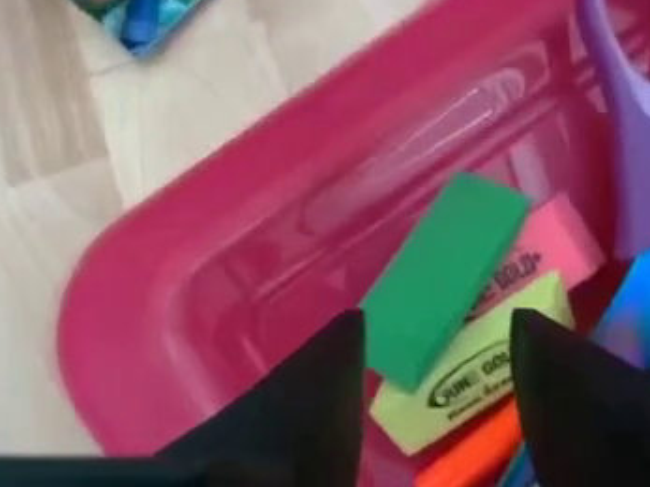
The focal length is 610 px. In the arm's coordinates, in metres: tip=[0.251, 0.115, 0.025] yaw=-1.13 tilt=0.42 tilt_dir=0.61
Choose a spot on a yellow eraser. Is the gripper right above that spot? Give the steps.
Yellow eraser: pixel (469, 383)
Going straight down, the gripper lands at: (436, 321)
Gap right in the picture: about 0.007 m
Gap up in the picture: about -0.013 m
Picture right, in the arm's axes = (cos(yaw), sin(yaw)) = (cos(-1.13), sin(-1.13)) = (0.427, -0.904)
Picture up, in the arm's axes = (-sin(yaw), cos(yaw)) = (0.904, 0.427)
Move = gap right * picture right + gap up * picture up = 0.007 * (0.427, -0.904) + (-0.013) * (0.904, 0.427) = (-0.009, -0.012) m
Goal = tip + move = (0.251, 0.115) + (-0.009, -0.012) = (0.242, 0.103) m
Distance to move = sqrt((-0.009)^2 + (-0.012)^2) = 0.015 m
Lined up (within 0.02 m)? 0.015 < 0.02, so yes
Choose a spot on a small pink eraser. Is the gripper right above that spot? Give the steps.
Small pink eraser: pixel (555, 246)
Going straight down, the gripper lands at: (436, 321)
Gap right in the picture: about 0.026 m
Gap up in the picture: about 0.016 m
Picture right, in the arm's axes = (cos(yaw), sin(yaw)) = (cos(-1.13), sin(-1.13)) = (0.427, -0.904)
Picture up, in the arm's axes = (-sin(yaw), cos(yaw)) = (0.904, 0.427)
Move = gap right * picture right + gap up * picture up = 0.026 * (0.427, -0.904) + 0.016 * (0.904, 0.427) = (0.026, -0.017) m
Goal = tip + move = (0.251, 0.115) + (0.026, -0.017) = (0.277, 0.098) m
Distance to move = sqrt(0.026^2 + (-0.017)^2) = 0.031 m
Lined up (within 0.02 m)? 0.031 >= 0.02, so no
